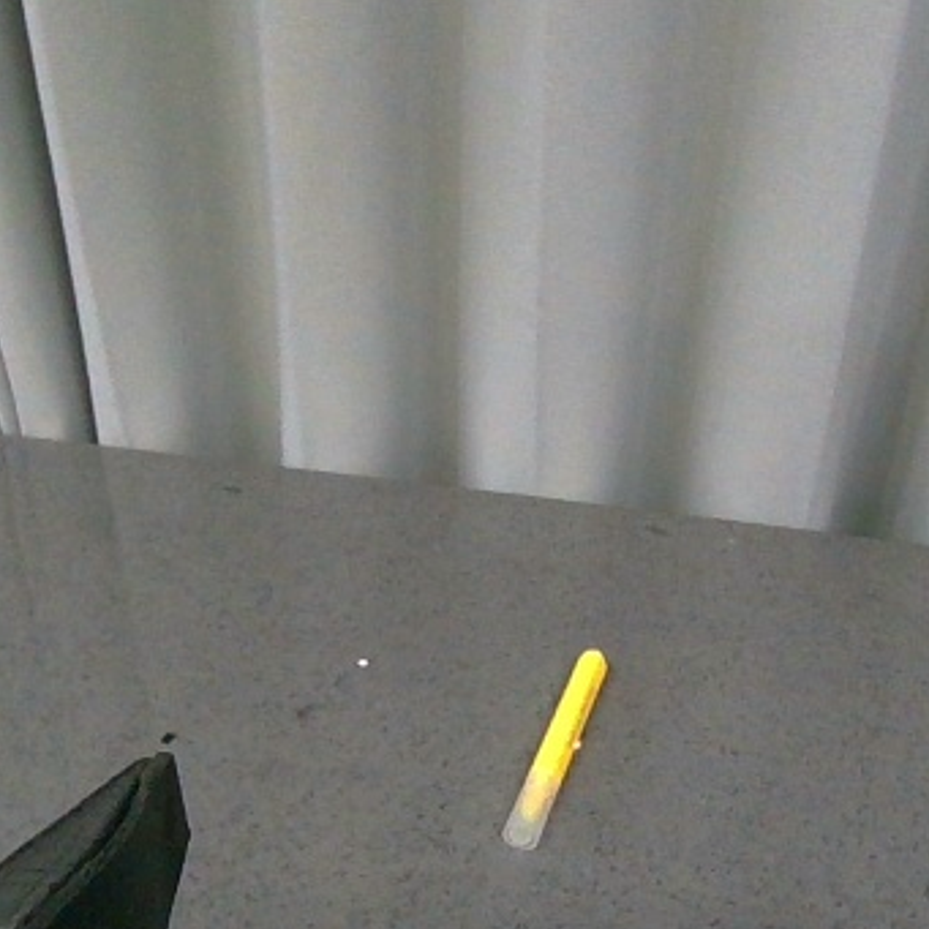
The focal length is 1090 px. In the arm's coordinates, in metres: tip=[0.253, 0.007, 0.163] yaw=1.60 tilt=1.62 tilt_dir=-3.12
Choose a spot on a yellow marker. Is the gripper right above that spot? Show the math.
Yellow marker: at (559, 742)
Going straight down, the gripper lands: below the image
Error right in the image ≈ 0.020 m
Error up in the image ≈ 0.325 m
Image right, in the arm's axes = (cos(yaw), sin(yaw)) = (cos(1.60), sin(1.60)) = (-0.029, 1.000)
Image up, in the arm's axes = (-sin(yaw), cos(yaw)) = (-1.000, -0.029)
Move = error right · image right + error up · image up = 0.020 · (-0.029, 1.000) + 0.325 · (-1.000, -0.029) = (-0.326, 0.011) m
Goal = tip + move = (0.253, 0.007) + (-0.326, 0.011) = (-0.073, 0.018) m
Distance to move = √((-0.326)² + 0.011²) = 0.326 m
Lined up (within 0.02 m)? 0.326 ≥ 0.02, so no
